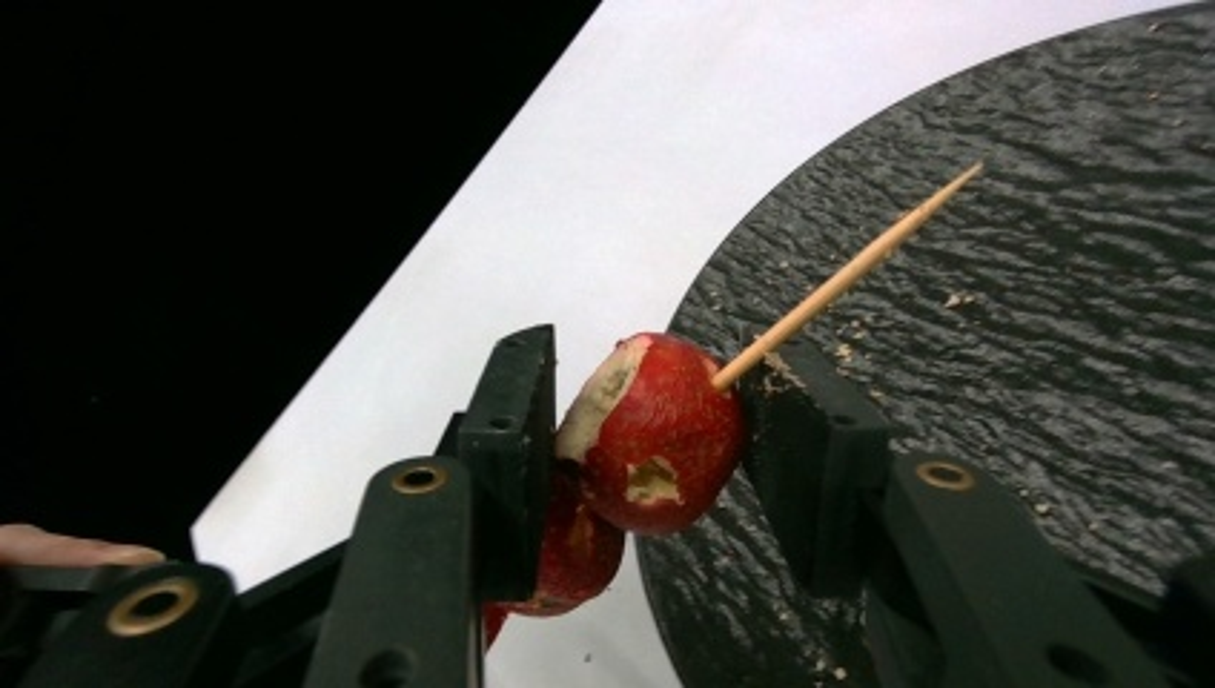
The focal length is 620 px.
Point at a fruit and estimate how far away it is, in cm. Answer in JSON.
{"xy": [651, 437], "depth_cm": 9.0}
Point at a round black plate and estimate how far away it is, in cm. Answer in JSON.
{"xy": [1024, 339], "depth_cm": 14.6}
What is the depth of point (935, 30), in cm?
23.9
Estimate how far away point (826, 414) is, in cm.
7.5
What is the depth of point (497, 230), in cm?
39.5
